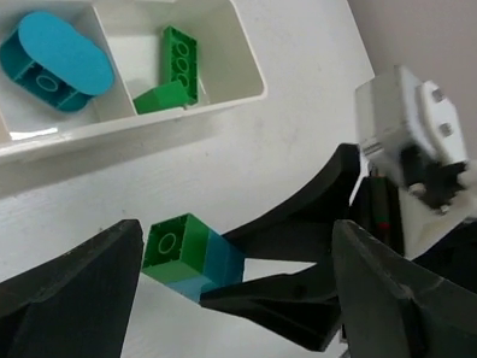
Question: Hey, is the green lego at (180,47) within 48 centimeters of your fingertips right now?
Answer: yes

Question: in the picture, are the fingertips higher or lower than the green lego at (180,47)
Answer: In the picture, the fingertips appear lower than the green lego at (180,47).

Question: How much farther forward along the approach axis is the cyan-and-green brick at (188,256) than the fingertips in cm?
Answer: 5.2 centimeters along the approach axis.

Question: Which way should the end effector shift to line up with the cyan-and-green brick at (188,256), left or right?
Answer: Confirmed: left.

